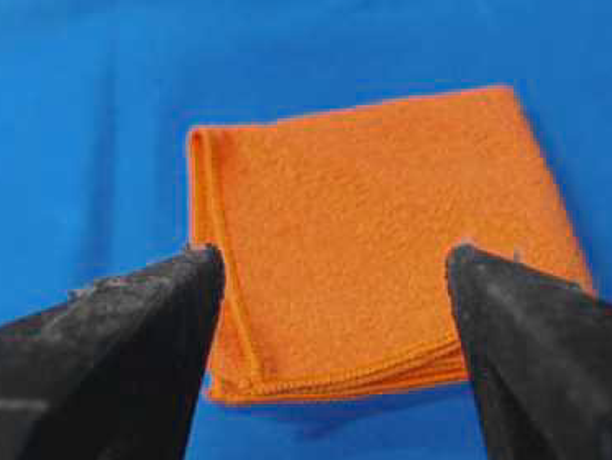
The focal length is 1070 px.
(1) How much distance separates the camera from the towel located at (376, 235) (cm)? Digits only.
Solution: 41.5
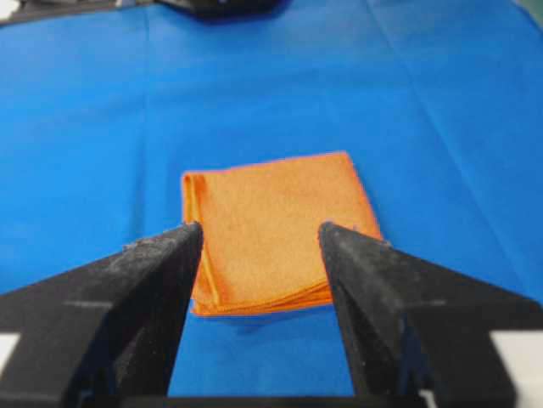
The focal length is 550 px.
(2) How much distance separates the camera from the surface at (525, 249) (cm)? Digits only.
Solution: 41.0
